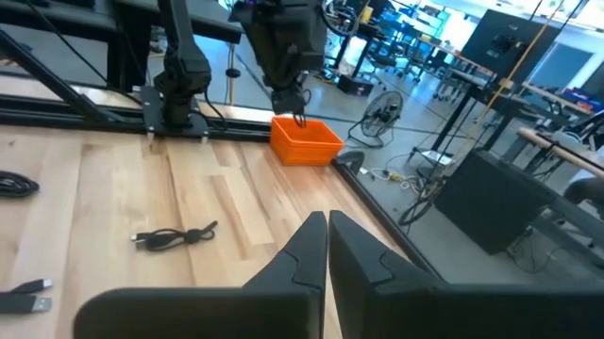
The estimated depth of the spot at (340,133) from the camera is 3315mm.
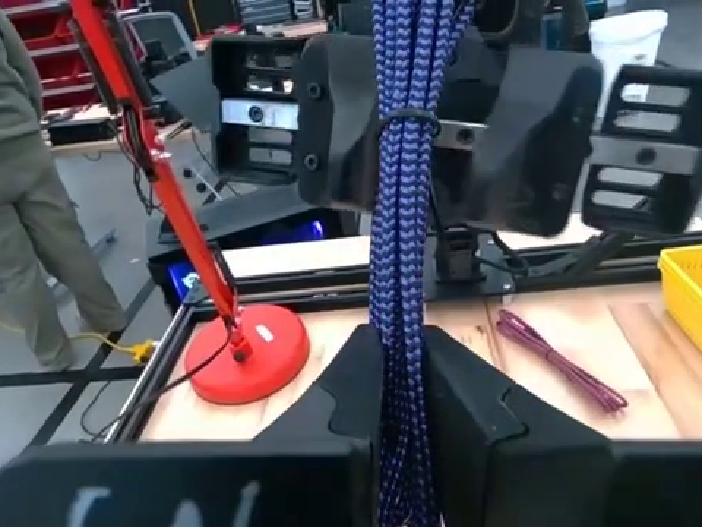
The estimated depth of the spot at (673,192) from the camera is 167mm.
